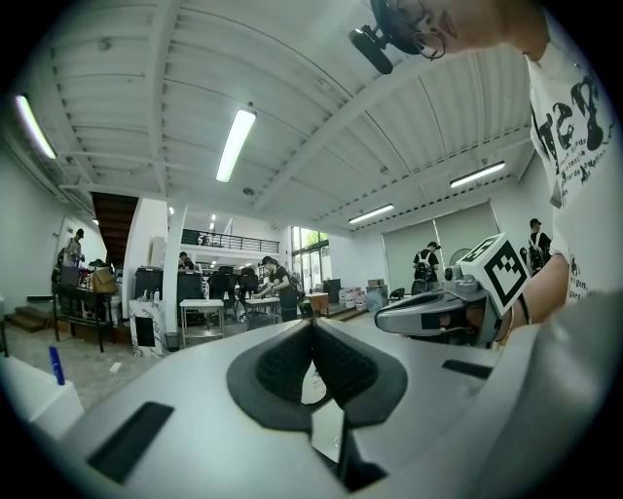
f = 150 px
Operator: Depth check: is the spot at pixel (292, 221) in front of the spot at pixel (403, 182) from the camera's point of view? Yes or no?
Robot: no
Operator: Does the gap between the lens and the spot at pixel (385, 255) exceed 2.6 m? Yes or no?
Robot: yes
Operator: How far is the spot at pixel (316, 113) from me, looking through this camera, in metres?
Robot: 1.49 m
